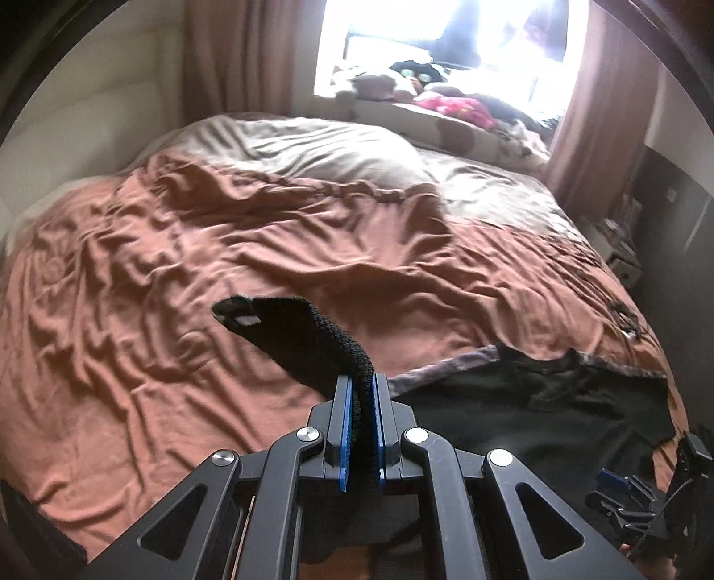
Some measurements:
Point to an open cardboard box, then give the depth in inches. The camera can't see the open cardboard box from here.
Point to the wrinkled brown blanket, then give the depth in inches. (223, 268), 15 inches
What's the z-distance of pixel (299, 245) from the camera? Round it. Tell me briefly. That's 17 inches.
